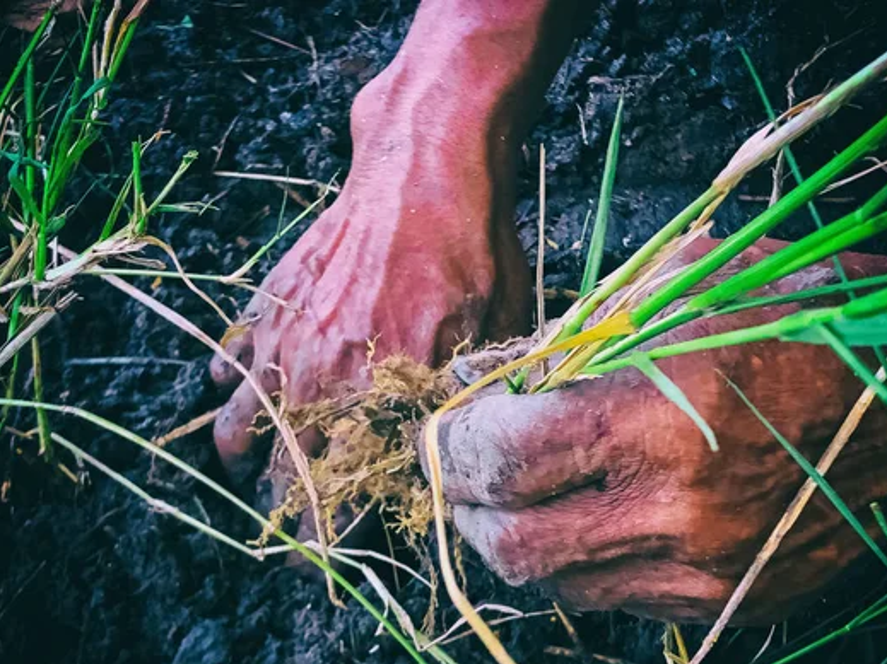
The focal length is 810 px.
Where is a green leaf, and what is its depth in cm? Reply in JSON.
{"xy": [604, 207], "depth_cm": 25.3}
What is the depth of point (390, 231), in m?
0.353
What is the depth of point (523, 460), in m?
0.237
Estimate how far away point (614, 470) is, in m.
0.233
